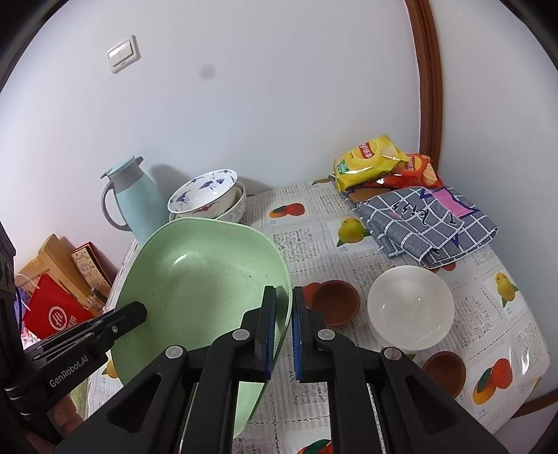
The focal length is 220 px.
the spot at [219, 60] depth (from camera) (inches) = 14
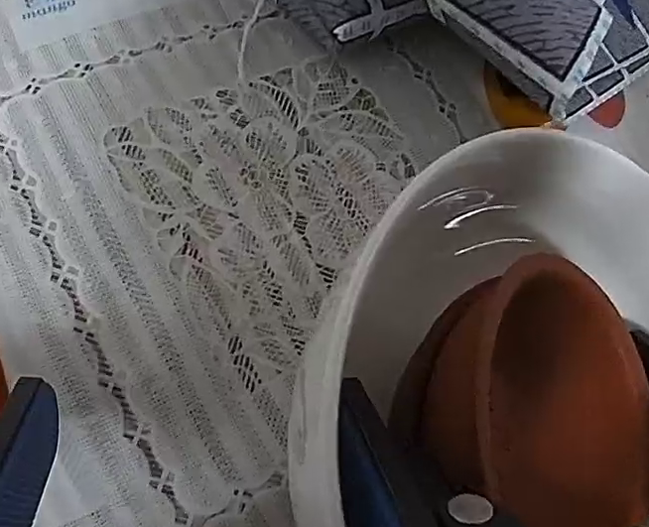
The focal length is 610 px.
the spot at [107, 265] depth (from camera) (inches) = 5
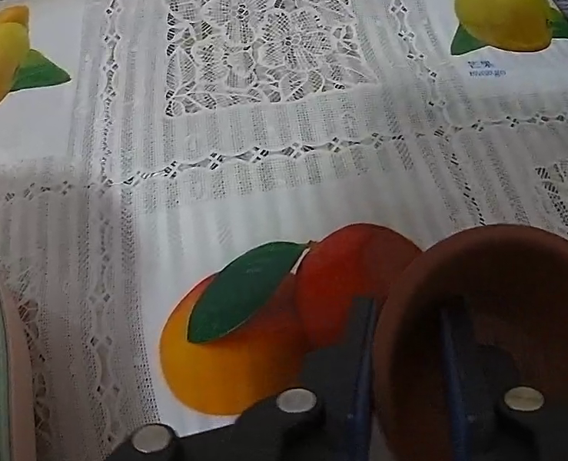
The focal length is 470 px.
the spot at [53, 432] depth (from camera) (inches) = 5
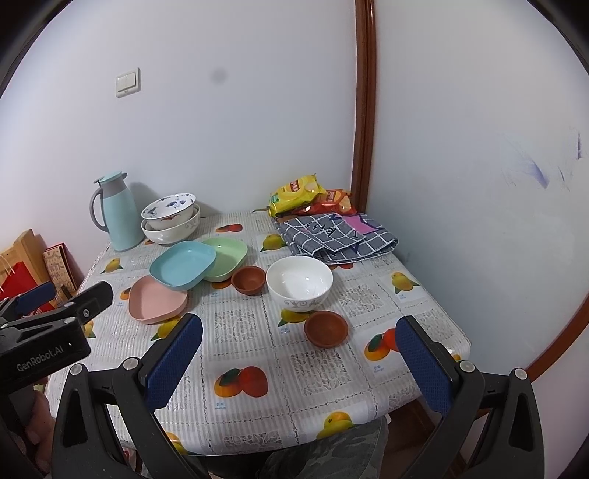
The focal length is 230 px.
the spot at [455, 281] depth (from camera) (inches) = 19
